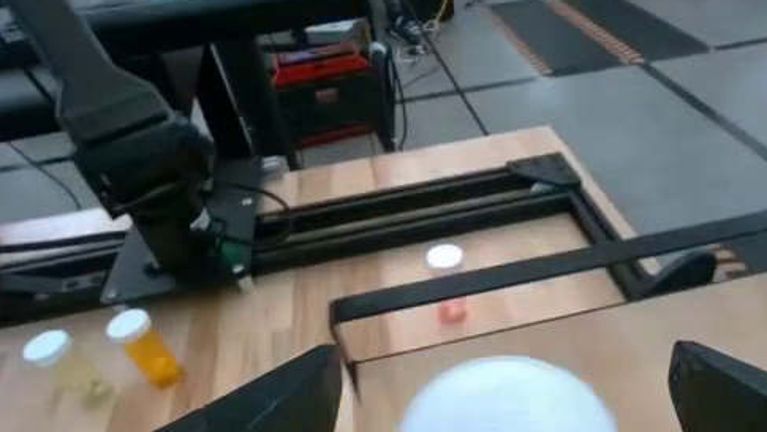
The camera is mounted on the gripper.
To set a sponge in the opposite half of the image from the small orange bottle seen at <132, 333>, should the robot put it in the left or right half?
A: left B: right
B

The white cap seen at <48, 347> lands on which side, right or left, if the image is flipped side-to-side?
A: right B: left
A

